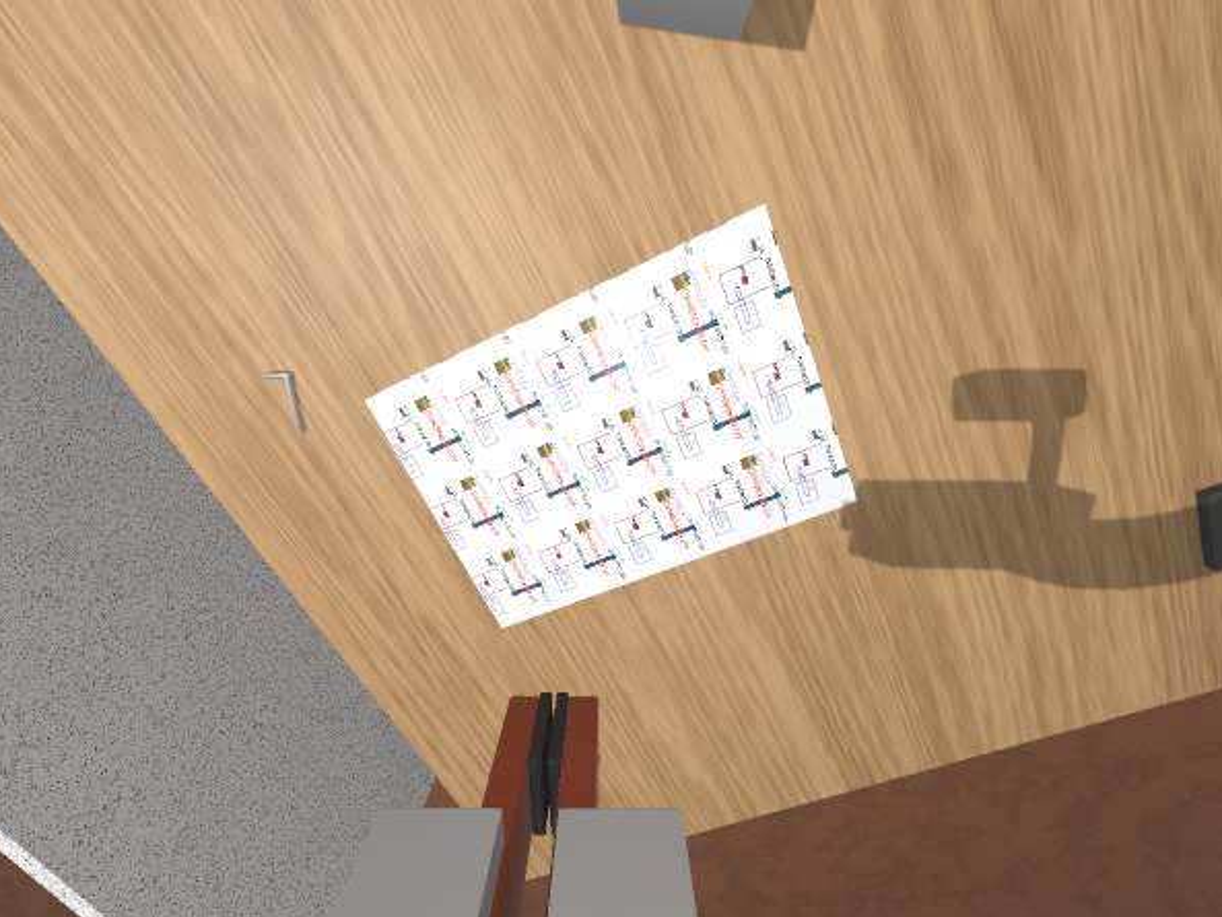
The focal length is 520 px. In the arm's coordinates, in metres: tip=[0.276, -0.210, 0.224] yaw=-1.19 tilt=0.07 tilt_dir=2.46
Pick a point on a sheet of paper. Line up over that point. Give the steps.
Sheet of paper: at (625, 427)
Where the gripper would land: (621, 409)
Gap right in the image: about 0.003 m
Gap up in the image: about -0.013 m
Image right, in the arm's axes = (cos(yaw), sin(yaw)) = (cos(-1.19), sin(-1.19)) = (0.372, -0.928)
Image up, in the arm's axes = (-sin(yaw), cos(yaw)) = (0.928, 0.372)
Move = gap right * image right + gap up * image up = 0.003 * (0.372, -0.928) + (-0.013) * (0.928, 0.372) = (-0.011, -0.008) m
Target = tip + move = (0.276, -0.210) + (-0.011, -0.008) = (0.265, -0.218) m
Length of the move = sqrt((-0.011)^2 + (-0.008)^2) = 0.014 m
Lined up before moving (within 0.02 m)? 0.014 < 0.02, so yes
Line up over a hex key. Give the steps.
Hex key: at (291, 394)
Where the gripper would land: (621, 409)
Gap right in the image: about -0.235 m
Gap up in the image: about 0.009 m
Image right, in the arm's axes = (cos(yaw), sin(yaw)) = (cos(-1.19), sin(-1.19)) = (0.372, -0.928)
Image up, in the arm's axes = (-sin(yaw), cos(yaw)) = (0.928, 0.372)
Move = gap right * image right + gap up * image up = -0.235 * (0.372, -0.928) + 0.009 * (0.928, 0.372) = (-0.079, 0.221) m
Target = tip + move = (0.276, -0.210) + (-0.079, 0.221) = (0.197, 0.011) m
Length of the move = sqrt((-0.079)^2 + 0.221^2) = 0.235 m
Lined up before moving (within 0.02 m)? 0.235 >= 0.02, so no
